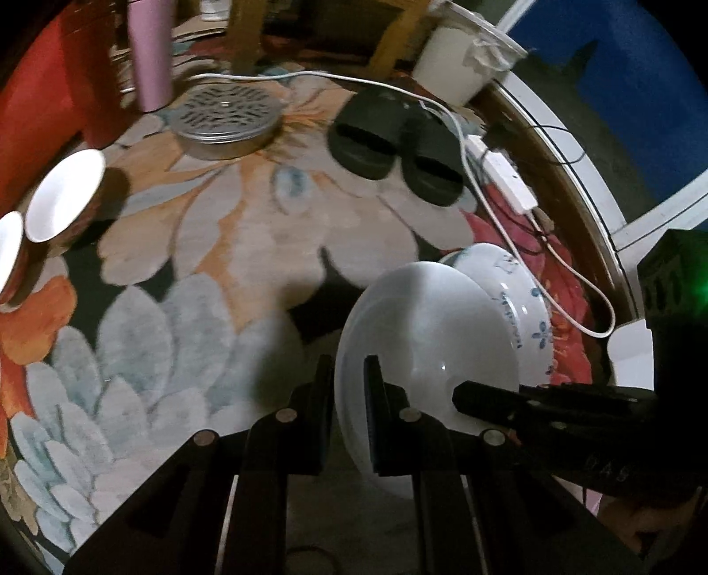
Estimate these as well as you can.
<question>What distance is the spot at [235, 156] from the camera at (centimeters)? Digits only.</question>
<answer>26.0</answer>
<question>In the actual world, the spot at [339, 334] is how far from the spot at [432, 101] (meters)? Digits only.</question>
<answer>0.423</answer>
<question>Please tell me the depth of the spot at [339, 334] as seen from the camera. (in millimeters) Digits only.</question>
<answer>239</answer>
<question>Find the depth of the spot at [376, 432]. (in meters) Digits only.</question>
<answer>0.075</answer>
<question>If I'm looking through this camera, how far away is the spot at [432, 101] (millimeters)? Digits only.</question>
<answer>374</answer>
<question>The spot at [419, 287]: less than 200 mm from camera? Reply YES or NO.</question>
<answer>YES</answer>
